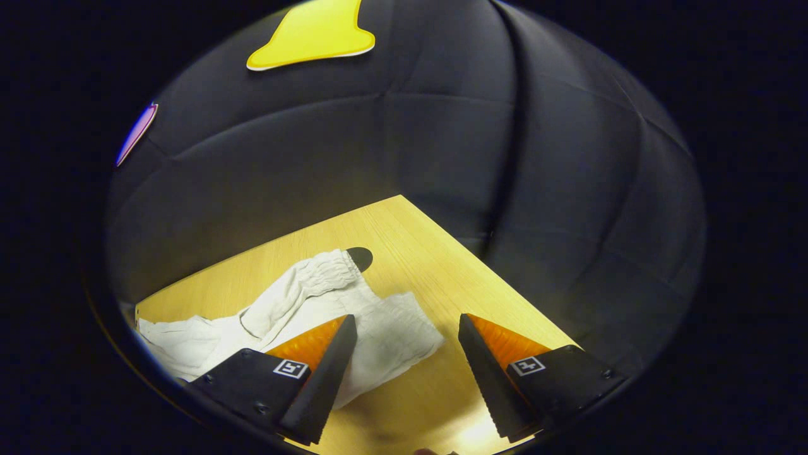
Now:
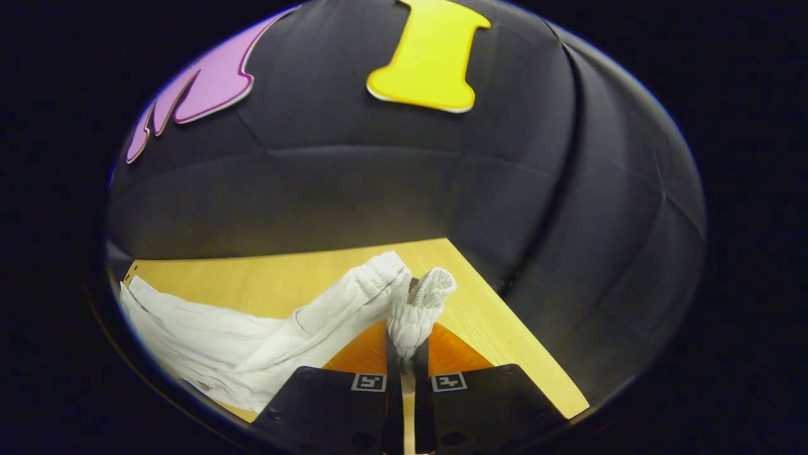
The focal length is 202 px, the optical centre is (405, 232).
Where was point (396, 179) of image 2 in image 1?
[309, 143]
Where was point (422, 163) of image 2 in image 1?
[334, 118]
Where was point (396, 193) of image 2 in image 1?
[315, 159]
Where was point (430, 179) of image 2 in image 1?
[351, 132]
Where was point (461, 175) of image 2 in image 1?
[388, 120]
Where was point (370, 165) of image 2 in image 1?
[274, 137]
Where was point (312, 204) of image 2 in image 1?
[233, 199]
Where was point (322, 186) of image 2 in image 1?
[234, 176]
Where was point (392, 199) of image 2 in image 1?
[313, 167]
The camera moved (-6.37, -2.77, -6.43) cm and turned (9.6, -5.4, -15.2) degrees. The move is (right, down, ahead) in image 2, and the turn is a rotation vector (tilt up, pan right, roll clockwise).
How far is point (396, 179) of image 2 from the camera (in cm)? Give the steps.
Same point in image 1: (309, 143)
Lens distortion: too large to triangulate
Depth ≈ 35.0 cm
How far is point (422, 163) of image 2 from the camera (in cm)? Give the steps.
Same point in image 1: (334, 118)
Lens distortion: too large to triangulate
Depth ≈ 34.5 cm
